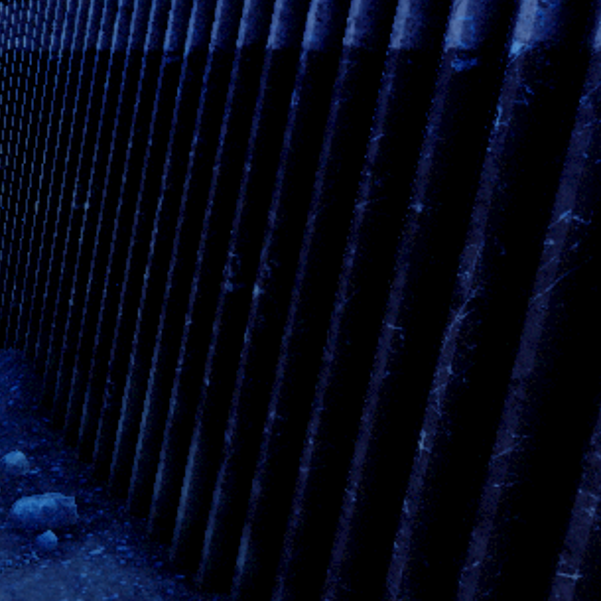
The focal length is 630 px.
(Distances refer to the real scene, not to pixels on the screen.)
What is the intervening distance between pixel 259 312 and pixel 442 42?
2576 mm

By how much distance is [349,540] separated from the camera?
176 inches

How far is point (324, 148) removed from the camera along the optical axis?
15.4ft

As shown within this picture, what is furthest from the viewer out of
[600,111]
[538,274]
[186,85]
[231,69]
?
[186,85]

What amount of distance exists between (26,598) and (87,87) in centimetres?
625

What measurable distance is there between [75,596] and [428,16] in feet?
17.7

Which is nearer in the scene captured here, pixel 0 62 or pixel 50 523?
pixel 50 523

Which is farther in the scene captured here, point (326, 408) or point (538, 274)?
point (326, 408)

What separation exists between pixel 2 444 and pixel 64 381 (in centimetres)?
102

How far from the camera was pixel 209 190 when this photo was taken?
19.5 feet

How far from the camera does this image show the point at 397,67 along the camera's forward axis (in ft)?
13.6

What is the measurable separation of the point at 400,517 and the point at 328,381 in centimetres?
104

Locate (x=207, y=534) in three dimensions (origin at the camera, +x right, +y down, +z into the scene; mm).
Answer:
(-796, 2022, 5818)

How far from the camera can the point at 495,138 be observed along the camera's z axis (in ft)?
11.6

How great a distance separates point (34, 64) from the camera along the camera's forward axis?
34.3 feet

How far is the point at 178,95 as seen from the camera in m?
6.49

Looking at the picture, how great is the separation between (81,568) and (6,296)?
20.4 ft

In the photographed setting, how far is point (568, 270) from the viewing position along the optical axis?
10.7 ft

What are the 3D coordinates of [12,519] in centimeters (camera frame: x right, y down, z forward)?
(-289, 216, 677)

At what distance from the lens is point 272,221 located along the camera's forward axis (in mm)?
5176

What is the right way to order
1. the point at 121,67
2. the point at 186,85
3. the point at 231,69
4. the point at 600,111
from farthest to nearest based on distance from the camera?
the point at 121,67
the point at 186,85
the point at 231,69
the point at 600,111

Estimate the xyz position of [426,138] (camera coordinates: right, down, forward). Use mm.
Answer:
(816, -1052, 3931)
